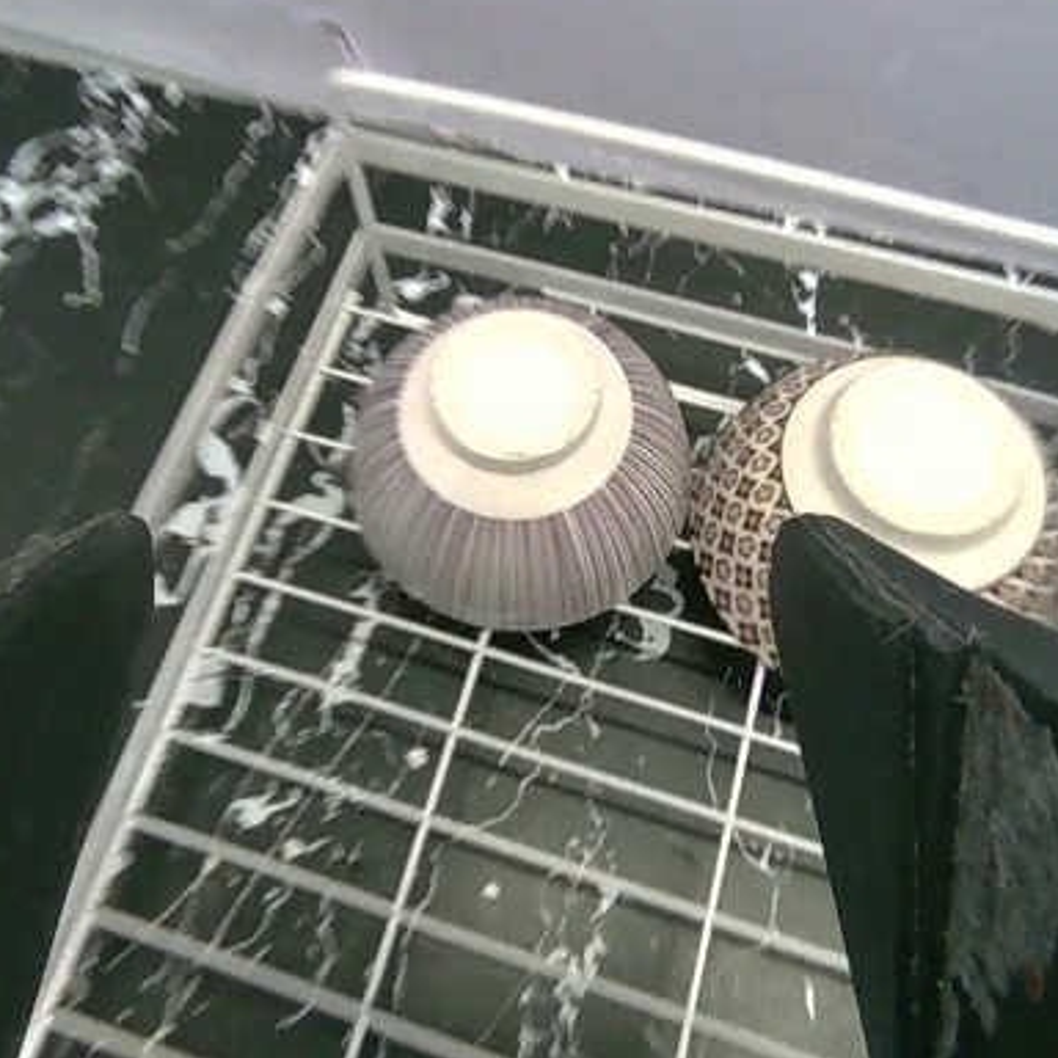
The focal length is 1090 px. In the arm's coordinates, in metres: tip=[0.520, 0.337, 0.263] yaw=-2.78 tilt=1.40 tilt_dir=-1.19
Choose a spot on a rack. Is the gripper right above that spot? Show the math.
Rack: pixel (687, 940)
Spot straight below the gripper: (537, 823)
Gap right in the picture ≈ 0.046 m
Gap up in the picture ≈ -0.036 m
Picture right, in the arm's axes = (cos(yaw), sin(yaw)) = (cos(-2.78), sin(-2.78)) = (-0.935, -0.354)
Picture up, in the arm's axes = (-sin(yaw), cos(yaw)) = (0.354, -0.935)
Move = gap right * picture right + gap up * picture up = 0.046 * (-0.935, -0.354) + (-0.036) * (0.354, -0.935) = (-0.056, 0.017) m
Goal = tip + move = (0.520, 0.337) + (-0.056, 0.017) = (0.464, 0.354) m
Length of the move = sqrt((-0.056)^2 + 0.017^2) = 0.059 m
Lined up (within 0.02 m)? 0.059 >= 0.02, so no
